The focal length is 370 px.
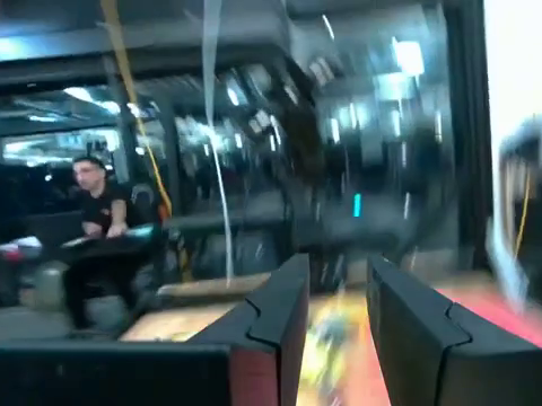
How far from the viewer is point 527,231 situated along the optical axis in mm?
753

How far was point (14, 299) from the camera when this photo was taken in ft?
9.586

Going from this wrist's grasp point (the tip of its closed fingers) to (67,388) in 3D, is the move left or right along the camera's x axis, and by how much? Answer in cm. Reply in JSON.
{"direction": "left", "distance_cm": 4.0}

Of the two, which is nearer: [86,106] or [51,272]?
[51,272]

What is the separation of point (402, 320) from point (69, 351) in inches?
2.35

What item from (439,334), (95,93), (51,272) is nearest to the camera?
(439,334)

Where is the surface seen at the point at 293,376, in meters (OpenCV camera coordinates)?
(0.005, 0.036, 0.074)

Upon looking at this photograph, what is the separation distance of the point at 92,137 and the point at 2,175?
768 mm

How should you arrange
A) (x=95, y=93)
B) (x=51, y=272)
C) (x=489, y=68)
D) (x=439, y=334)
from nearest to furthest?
(x=439, y=334)
(x=489, y=68)
(x=51, y=272)
(x=95, y=93)

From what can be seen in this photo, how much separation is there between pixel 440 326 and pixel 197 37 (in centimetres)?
290.6

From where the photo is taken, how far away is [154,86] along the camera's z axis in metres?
2.753

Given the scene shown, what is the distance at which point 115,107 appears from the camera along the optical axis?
286.2cm

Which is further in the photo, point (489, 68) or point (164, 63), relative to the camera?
point (164, 63)

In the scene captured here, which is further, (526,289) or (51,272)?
(51,272)

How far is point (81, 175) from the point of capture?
2.788 metres

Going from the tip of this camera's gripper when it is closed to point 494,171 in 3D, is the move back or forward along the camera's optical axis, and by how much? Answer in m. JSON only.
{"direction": "forward", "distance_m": 0.592}

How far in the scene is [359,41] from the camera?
1800mm

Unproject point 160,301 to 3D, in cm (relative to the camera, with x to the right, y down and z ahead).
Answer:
(-24.0, 21.8, 82.7)

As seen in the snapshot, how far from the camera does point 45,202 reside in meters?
2.939

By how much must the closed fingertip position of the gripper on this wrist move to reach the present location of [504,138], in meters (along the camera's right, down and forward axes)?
(0.479, -0.159, 0.630)

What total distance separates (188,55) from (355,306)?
2.470 m

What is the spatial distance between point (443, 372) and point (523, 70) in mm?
864

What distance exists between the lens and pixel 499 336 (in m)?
0.058

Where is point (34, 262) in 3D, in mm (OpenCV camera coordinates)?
(-1670, 422, 2721)

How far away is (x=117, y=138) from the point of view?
2.872 m

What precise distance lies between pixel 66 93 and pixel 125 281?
153.6 centimetres

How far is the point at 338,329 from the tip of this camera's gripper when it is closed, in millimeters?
501
